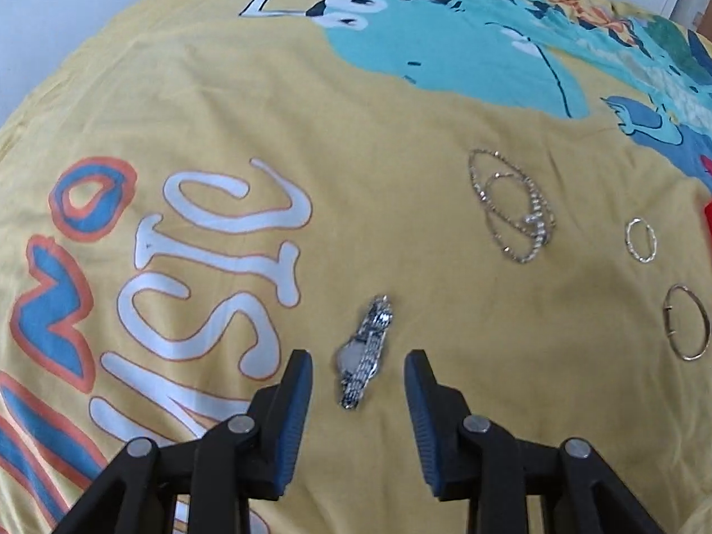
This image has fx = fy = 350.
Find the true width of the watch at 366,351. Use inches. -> roughly 0.8 inches
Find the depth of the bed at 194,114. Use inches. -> roughly 9.8 inches
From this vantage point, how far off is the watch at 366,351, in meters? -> roughly 0.183 meters
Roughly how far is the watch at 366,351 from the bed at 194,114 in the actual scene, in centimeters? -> roughly 23.6 centimeters
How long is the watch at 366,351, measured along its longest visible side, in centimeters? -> roughly 5.4 centimeters
